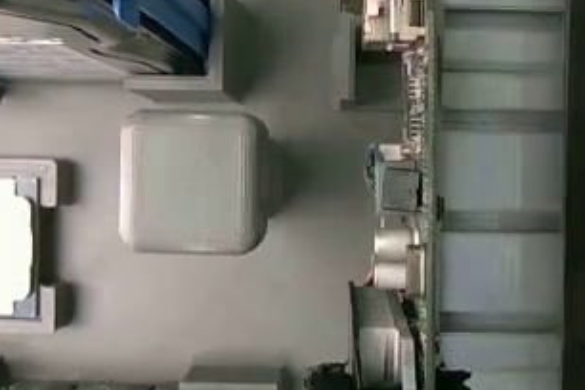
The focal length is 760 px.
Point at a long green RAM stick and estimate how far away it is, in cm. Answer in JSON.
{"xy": [81, 387], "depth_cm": 28.3}
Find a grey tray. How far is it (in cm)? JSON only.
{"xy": [291, 281], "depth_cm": 29.0}
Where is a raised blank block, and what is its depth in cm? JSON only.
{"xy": [195, 182], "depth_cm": 15.0}
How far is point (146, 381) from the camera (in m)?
0.290
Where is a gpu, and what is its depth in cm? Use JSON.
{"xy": [408, 186], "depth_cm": 14.8}
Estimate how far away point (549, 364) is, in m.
0.294
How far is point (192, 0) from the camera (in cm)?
22.8
